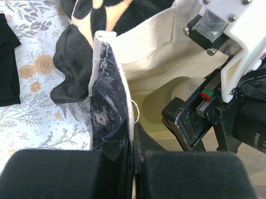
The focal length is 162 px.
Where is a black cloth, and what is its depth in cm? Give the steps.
Location: (6, 66)
Endpoints: (10, 28), (10, 105)
Apparent size = 105 - 28 = 77 px
Physical size ≈ 16.3 cm
Distance from the camera = focal length * physical size / apparent size = 162 * 16.3 / 77 = 34.3 cm
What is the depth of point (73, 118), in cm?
36.8
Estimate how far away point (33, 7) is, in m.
0.371
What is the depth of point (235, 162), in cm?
3.3
